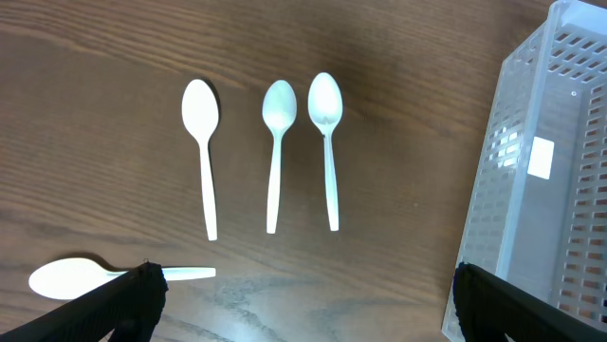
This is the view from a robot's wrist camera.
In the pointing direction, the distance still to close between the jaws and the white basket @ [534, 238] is 7.6 in.
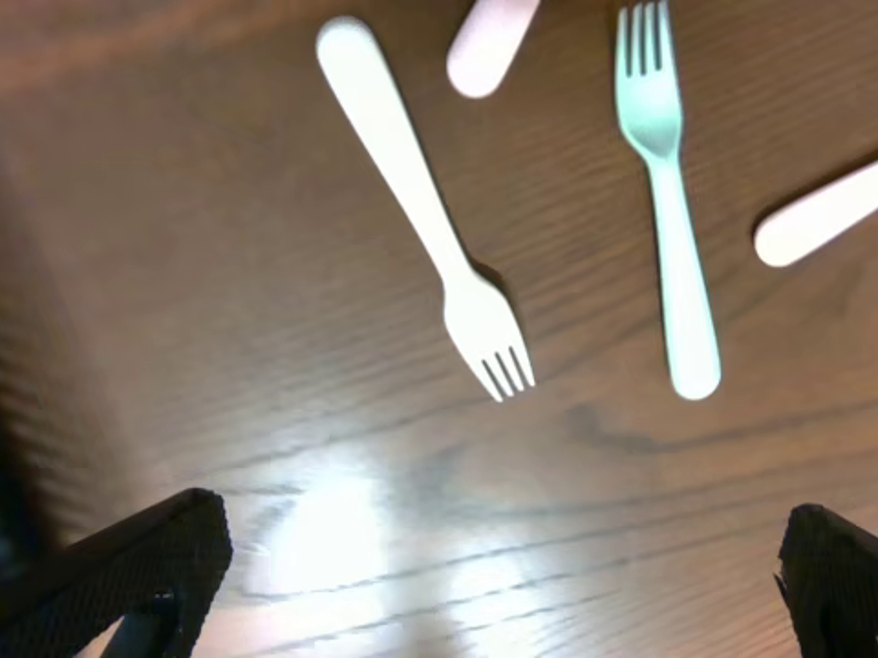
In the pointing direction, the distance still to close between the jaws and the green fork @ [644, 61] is 7.3 in.
